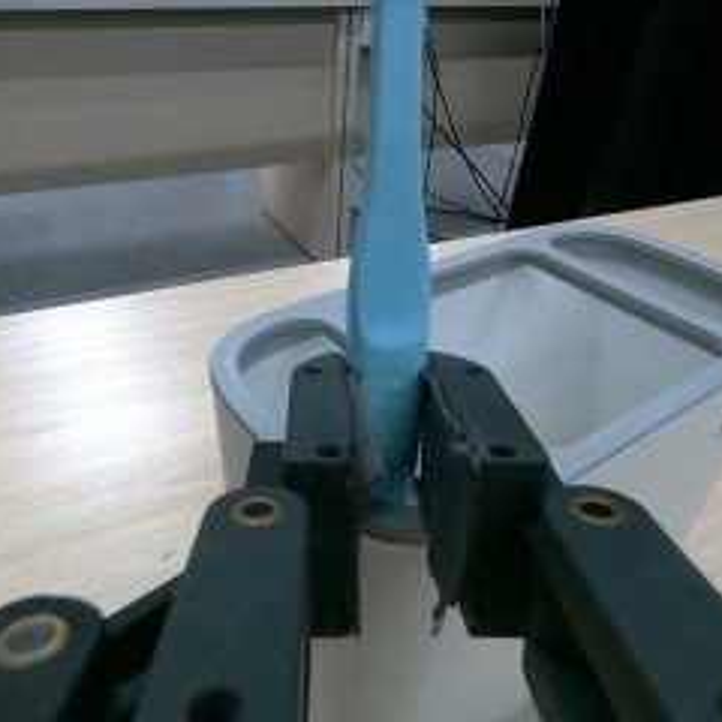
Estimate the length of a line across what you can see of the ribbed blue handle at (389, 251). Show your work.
Real span ≈ 1.0 cm
Edges: (353, 251), (425, 251)
Apparent span = 425 - 353 = 72 px
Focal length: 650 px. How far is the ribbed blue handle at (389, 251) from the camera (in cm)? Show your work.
Distance = focal length · real span / apparent span = 650 · 1.0 / 72 = 9.0 cm
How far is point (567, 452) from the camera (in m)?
0.119
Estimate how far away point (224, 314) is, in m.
0.377
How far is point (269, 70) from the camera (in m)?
1.402
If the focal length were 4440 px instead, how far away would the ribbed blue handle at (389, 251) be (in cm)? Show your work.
Distance = focal length · real span / apparent span = 4440 · 1.0 / 72 = 61.7 cm
